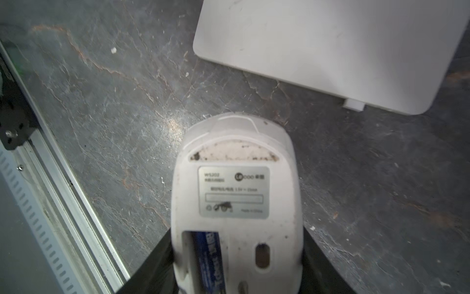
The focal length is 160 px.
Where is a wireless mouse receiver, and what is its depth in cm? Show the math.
Location: (354, 104)
Edges: (344, 102), (363, 108)
Apparent size = sqrt((363 - 344)**2 + (108 - 102)**2) = 20 px
True size ~ 1.7 cm
Distance = focal length * true size / apparent size = 160 * 1.7 / 20 = 13.6 cm
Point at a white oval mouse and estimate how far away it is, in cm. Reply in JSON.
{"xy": [236, 177], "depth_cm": 6.8}
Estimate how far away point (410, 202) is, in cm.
14.7
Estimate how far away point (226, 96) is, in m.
0.179
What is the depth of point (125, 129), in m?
0.211
